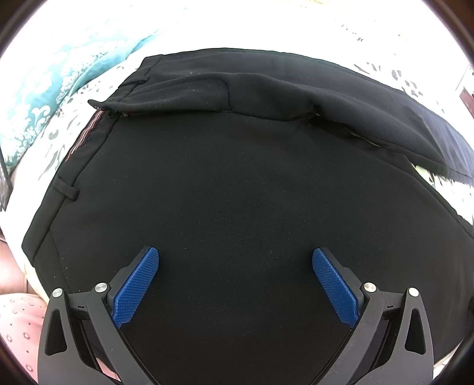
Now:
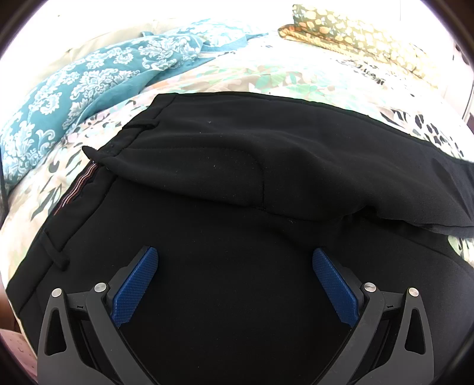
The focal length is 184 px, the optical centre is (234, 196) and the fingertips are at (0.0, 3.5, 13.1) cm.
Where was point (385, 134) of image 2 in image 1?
[352, 78]
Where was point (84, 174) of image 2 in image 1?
[87, 128]
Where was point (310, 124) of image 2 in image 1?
[277, 69]
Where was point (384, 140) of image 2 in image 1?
[350, 82]
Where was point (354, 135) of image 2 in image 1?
[317, 76]
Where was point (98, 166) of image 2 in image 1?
[101, 117]
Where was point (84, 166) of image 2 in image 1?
[86, 122]
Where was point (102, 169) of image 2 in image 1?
[105, 118]
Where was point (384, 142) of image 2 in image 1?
[348, 84]
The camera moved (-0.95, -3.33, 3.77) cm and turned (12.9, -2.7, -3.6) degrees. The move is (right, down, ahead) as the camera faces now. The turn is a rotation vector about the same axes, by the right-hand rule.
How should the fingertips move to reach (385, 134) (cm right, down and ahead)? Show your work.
In image 1: (352, 78)
Lens distortion: too large to triangulate
Estimated depth ≈ 16.8 cm
Right of the camera ≈ 19.7 cm
Down from the camera ≈ -8.0 cm
Offset = (right, down, depth) − fingertips = (19.7, -8.0, 16.8) − (0.0, 3.5, 13.1) = (19.7, -11.5, 3.7) cm
Between the fingers? no
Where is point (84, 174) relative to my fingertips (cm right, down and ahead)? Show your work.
In image 1: (87, 128)
Lens distortion: too large to triangulate
Estimated depth ≈ 14.5 cm
Right of the camera ≈ -15.9 cm
Down from the camera ≈ -2.2 cm
Offset = (right, down, depth) − fingertips = (-15.9, -2.2, 14.5) − (0.0, 3.5, 13.1) = (-15.9, -5.7, 1.4) cm
Between the fingers? no
